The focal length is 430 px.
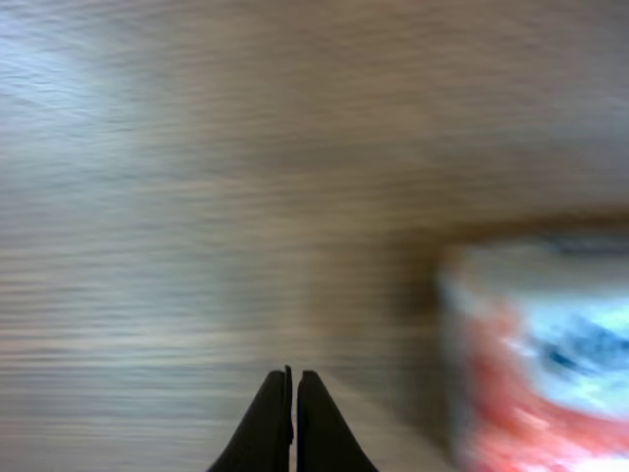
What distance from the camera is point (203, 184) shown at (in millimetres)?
96

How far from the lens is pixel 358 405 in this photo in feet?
0.384

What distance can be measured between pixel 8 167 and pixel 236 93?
0.193ft

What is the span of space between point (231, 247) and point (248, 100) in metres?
0.034

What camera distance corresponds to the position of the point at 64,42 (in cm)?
8.6

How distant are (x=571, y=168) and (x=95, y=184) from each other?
10.5cm

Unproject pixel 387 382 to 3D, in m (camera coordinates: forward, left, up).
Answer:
(0.113, -0.019, -0.039)

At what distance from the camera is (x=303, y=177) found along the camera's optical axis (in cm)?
9.4

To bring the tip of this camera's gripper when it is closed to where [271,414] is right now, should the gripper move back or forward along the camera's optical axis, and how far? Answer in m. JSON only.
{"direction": "back", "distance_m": 0.024}

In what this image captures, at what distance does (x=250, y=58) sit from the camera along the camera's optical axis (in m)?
0.085

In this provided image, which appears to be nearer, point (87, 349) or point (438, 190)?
point (438, 190)

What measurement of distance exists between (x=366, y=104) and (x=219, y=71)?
3.1 cm

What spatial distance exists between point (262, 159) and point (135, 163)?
0.097ft

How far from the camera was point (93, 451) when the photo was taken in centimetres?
13.1

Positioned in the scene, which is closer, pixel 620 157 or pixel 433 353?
pixel 620 157

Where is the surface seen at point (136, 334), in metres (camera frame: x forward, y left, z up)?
(0.113, 0.048, -0.027)

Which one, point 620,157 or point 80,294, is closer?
point 620,157

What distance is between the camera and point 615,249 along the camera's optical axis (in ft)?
0.301

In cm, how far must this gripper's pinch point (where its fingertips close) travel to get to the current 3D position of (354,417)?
3.3

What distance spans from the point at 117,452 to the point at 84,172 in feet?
0.298

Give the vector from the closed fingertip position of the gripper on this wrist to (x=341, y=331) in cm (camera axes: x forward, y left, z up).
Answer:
(1.4, -1.2, 1.1)

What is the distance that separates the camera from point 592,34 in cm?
8.0

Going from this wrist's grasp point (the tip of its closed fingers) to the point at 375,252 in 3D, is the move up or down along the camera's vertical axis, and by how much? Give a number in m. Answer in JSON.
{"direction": "up", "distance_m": 0.031}

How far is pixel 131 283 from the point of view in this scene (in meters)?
0.107

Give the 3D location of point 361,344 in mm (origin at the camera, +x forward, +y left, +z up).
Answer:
(109, -12, -28)
